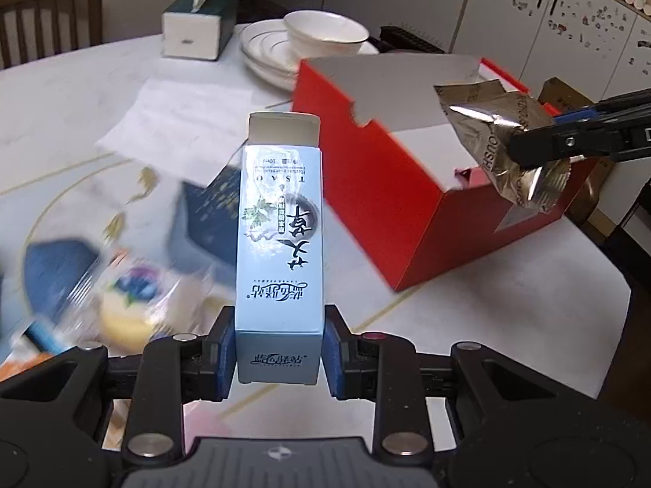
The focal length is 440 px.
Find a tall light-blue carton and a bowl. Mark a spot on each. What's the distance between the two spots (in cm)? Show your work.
Tall light-blue carton: pixel (281, 245), depth ≈ 14.2 cm
Bowl: pixel (313, 42), depth ≈ 50.8 cm
Offset in the image plane ≈ 22.6 cm
Depth offset = 50.8 - 14.2 = 36.6 cm
Total distance = √(offset in the image plane² + depth offset²) = √(22.6² + 36.6²) = 43.0 cm
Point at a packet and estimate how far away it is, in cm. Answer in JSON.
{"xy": [498, 135], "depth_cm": 20.8}
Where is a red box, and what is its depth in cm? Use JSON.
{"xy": [428, 233], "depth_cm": 29.9}
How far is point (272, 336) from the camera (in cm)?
13.2
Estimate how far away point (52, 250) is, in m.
0.328
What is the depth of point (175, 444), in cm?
6.1
